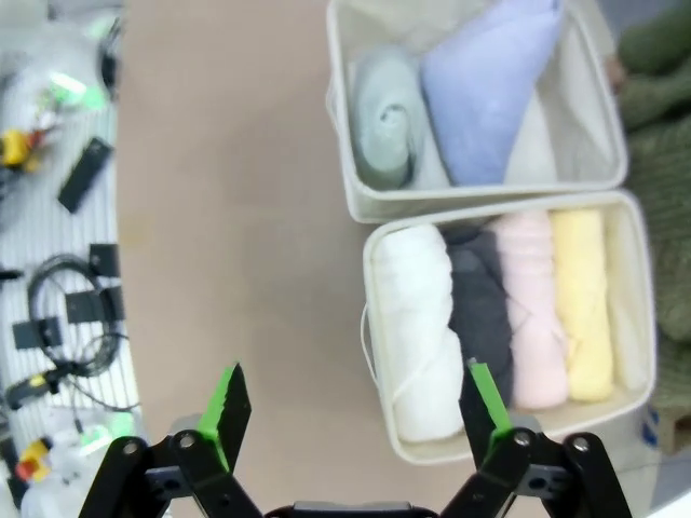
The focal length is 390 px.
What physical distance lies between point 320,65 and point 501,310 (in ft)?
1.209

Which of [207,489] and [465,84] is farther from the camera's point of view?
[465,84]

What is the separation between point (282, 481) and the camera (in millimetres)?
452

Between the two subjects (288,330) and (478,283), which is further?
(288,330)

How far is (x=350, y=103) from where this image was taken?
32.6 cm

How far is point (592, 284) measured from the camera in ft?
1.213

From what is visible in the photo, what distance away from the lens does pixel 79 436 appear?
0.554 metres

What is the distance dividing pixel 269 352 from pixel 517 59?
425 millimetres

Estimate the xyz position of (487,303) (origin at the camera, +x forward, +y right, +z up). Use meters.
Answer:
(0.373, 0.141, -0.036)

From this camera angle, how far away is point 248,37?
1.512ft

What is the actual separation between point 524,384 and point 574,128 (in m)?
0.294

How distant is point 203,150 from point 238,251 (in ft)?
0.460

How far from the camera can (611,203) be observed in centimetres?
32.9

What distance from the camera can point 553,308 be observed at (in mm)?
372

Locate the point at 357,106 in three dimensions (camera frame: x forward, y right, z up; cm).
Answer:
(31.7, 1.0, 13.9)

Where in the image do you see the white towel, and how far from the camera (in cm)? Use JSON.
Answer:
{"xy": [420, 325], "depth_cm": 34.0}

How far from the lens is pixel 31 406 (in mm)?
598
